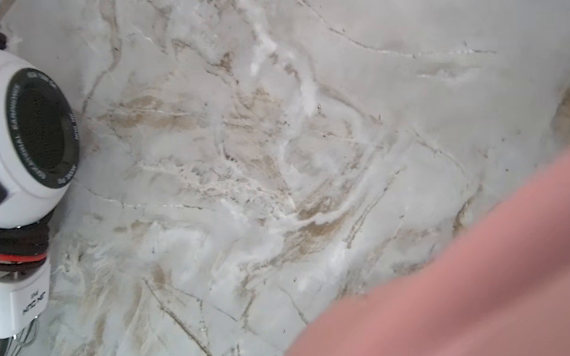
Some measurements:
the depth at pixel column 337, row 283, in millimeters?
Approximately 248 mm

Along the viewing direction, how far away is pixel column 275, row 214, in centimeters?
Approximately 25.6 cm

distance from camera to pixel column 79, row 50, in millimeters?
Approximately 284 mm

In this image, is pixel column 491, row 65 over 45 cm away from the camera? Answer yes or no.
No

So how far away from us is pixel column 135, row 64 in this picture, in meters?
Approximately 0.277 m

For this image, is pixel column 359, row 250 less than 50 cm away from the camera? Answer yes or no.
Yes

